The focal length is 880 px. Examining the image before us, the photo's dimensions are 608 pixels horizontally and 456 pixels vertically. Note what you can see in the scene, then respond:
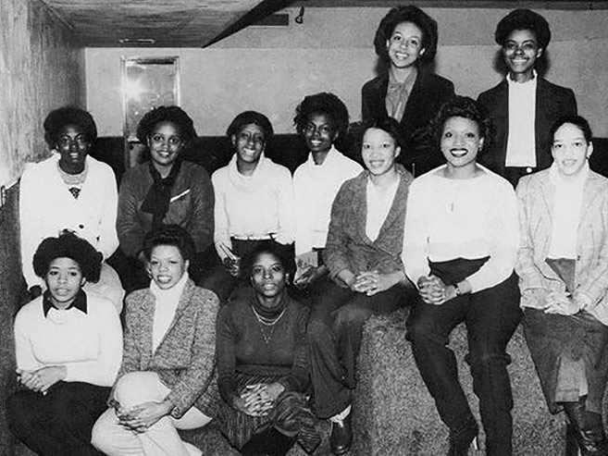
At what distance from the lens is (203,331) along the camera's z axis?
3.94 meters

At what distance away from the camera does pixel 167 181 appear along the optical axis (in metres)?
4.72

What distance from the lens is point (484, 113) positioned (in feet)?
13.2

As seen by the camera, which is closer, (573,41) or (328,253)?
(328,253)

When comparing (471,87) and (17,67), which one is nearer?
(17,67)

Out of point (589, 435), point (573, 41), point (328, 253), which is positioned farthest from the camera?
point (573, 41)

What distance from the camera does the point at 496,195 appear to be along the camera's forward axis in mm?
3927

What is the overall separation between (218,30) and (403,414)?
15.3 feet

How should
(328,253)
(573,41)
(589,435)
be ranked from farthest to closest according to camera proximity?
(573,41)
(328,253)
(589,435)

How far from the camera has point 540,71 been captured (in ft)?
30.2

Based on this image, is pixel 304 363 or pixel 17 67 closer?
pixel 304 363

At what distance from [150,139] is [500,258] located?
198 centimetres

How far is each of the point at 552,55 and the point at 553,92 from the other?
18.2ft

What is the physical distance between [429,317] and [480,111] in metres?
0.98

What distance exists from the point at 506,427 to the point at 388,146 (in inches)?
55.4

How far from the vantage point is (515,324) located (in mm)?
3803

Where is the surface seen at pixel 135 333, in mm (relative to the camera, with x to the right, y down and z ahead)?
(-750, 470, 3936)

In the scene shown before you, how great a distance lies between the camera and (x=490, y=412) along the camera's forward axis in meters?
3.63

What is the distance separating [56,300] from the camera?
3.89 metres

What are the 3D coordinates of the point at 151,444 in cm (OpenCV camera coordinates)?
(-64, 91, 372)

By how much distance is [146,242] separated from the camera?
402 cm

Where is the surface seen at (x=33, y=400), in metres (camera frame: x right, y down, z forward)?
(-1.16, 0.74, 3.80)

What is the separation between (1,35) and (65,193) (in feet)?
2.75
